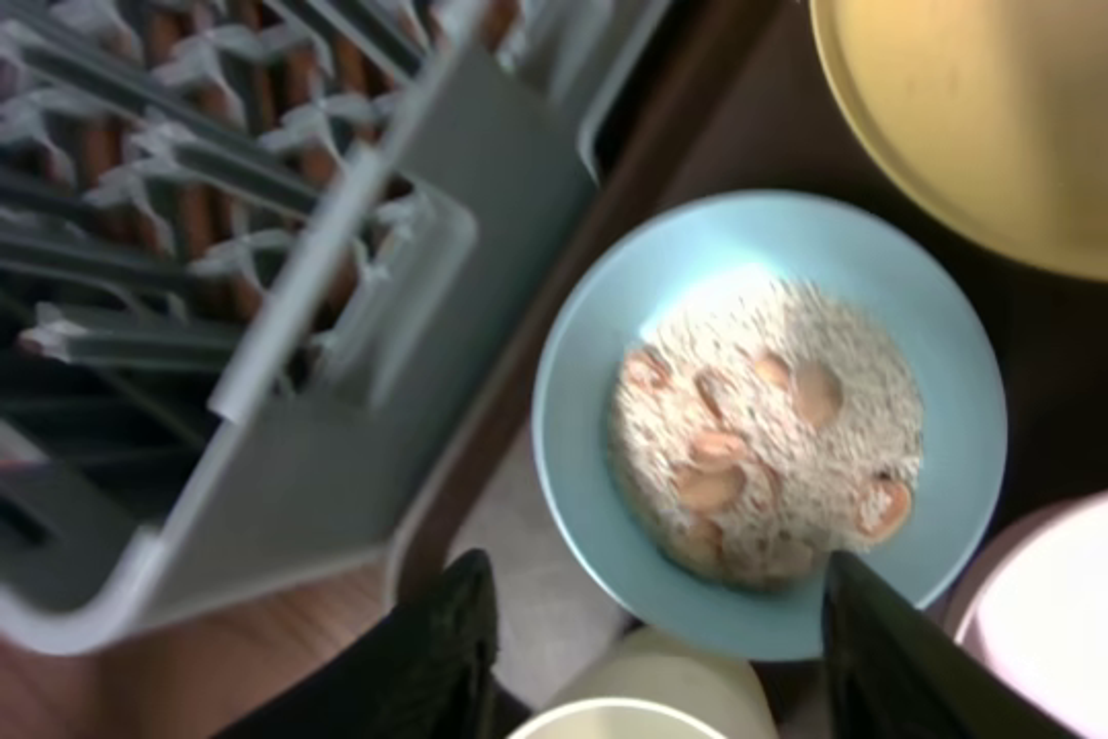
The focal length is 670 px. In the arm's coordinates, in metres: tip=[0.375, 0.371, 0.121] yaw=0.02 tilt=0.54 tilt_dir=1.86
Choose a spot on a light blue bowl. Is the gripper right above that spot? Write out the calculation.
Light blue bowl: pixel (805, 237)
Spot straight below the gripper: (708, 512)
Error right in the picture ≈ 0.029 m
Error up in the picture ≈ 0.078 m
Picture right, in the arm's axes = (cos(yaw), sin(yaw)) = (cos(0.02), sin(0.02)) = (1.000, 0.020)
Picture up, in the arm's axes = (-sin(yaw), cos(yaw)) = (-0.020, 1.000)
Move = error right * picture right + error up * picture up = 0.029 * (1.000, 0.020) + 0.078 * (-0.020, 1.000) = (0.027, 0.079) m
Goal = tip + move = (0.375, 0.371) + (0.027, 0.079) = (0.402, 0.450) m
Length of the move = sqrt(0.027^2 + 0.079^2) = 0.083 m
Lined up (within 0.02 m)? 0.083 >= 0.02, so no
